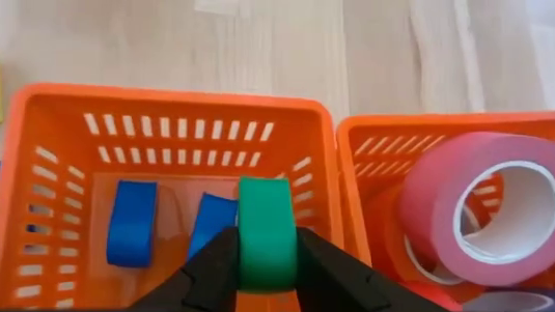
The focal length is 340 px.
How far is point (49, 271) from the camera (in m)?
0.128
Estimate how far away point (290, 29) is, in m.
0.203
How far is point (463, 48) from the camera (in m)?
0.222
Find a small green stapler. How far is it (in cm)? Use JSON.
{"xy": [268, 244], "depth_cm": 10.0}
